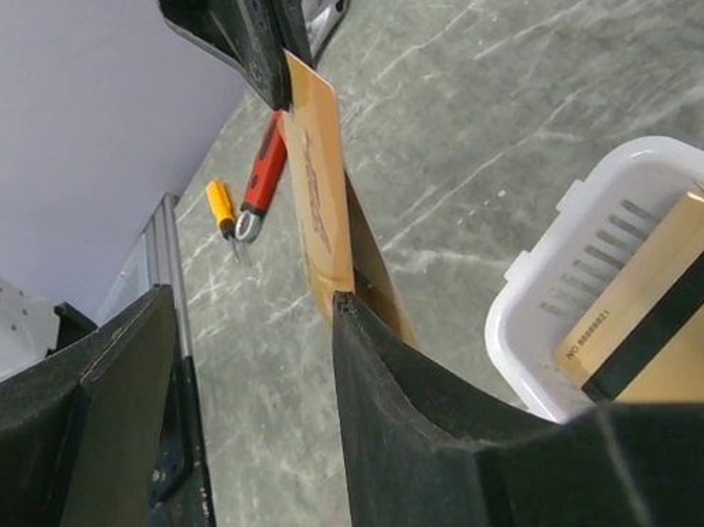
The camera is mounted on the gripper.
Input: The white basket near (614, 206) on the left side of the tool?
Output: No
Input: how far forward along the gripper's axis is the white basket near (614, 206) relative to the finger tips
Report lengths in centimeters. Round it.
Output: 8 centimeters more.
